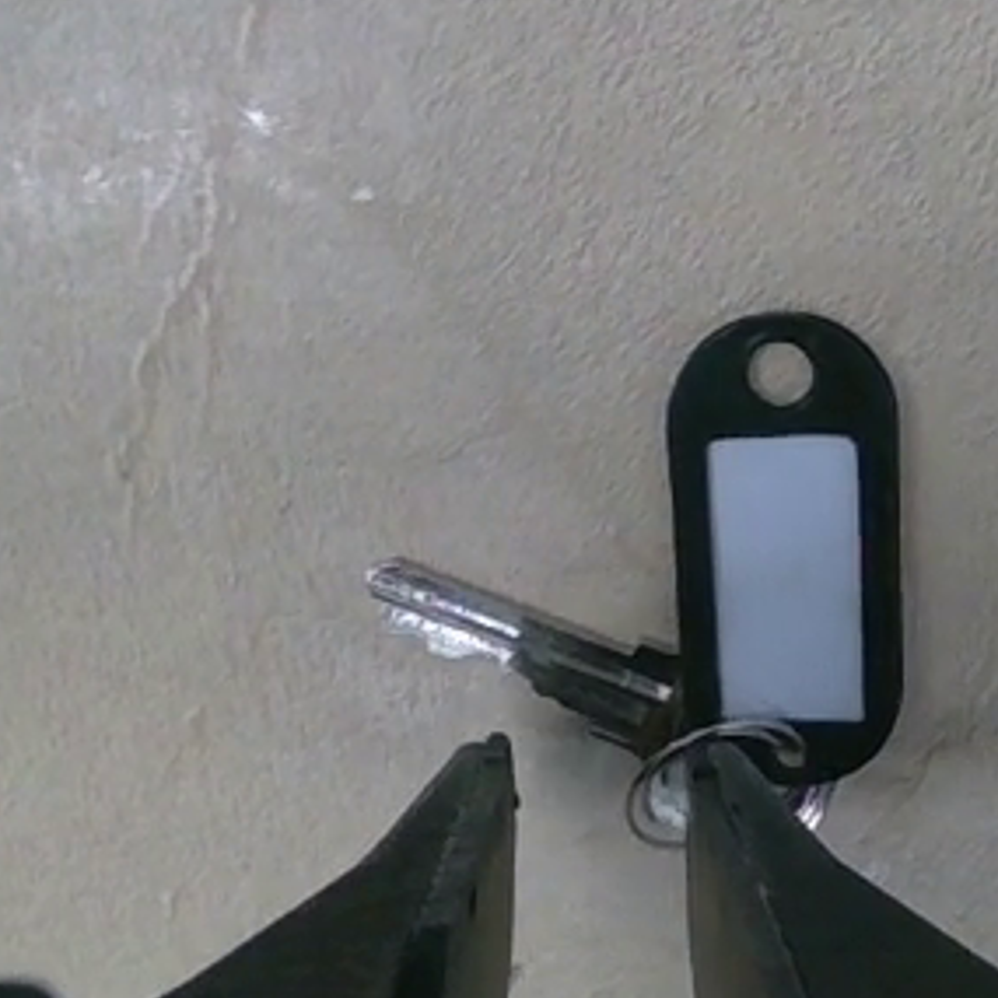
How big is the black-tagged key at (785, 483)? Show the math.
True size ≈ 4.8 cm
Endpoints: (776, 313), (802, 781)
Size in the image = √((802 - 776)² + (781 - 313)²) = 469 px
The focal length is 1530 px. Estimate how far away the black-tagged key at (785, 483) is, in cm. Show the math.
Depth = focal length × true size / size in the image = 1530 × 4.8 / 469 = 15.7 cm
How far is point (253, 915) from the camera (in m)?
0.173
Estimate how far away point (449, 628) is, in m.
0.158
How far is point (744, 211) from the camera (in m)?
0.141
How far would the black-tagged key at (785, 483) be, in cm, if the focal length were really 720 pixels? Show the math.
Depth = focal length × true size / size in the image = 720 × 4.8 / 469 = 7.4 cm
